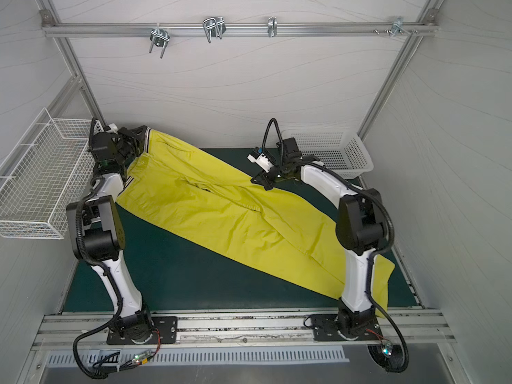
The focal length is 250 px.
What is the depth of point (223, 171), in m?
0.947
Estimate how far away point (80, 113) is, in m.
0.993
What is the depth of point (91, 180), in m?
0.705
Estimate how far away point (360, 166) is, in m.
1.094
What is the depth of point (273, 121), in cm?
81.0
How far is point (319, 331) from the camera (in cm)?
74.8
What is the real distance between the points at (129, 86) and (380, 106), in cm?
102.7
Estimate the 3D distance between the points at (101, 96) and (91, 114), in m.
0.091
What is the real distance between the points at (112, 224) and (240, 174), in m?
0.513
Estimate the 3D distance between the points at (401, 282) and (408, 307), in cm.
7.8
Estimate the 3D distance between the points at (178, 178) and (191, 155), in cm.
20.5
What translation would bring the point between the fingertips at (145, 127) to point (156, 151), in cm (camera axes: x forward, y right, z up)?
2.8, 3.2, -8.3
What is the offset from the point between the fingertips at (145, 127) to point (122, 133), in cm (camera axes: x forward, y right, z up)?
-9.3, -4.4, -3.6
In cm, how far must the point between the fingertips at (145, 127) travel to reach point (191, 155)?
19.2
